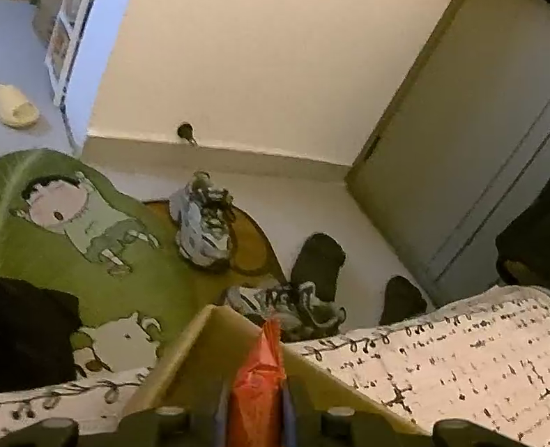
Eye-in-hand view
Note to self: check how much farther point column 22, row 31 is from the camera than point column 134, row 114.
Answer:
by 0.39 meters
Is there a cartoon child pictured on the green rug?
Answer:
Yes, the green rug shows a cartoon child.
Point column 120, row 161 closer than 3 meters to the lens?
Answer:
Yes.
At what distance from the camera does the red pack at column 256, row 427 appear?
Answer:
Approximately 0.12 meters.
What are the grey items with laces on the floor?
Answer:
A pair of sneakers
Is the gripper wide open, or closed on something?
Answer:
Closed on something
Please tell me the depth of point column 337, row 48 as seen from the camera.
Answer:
It's roughly 1.38 meters from the lens.
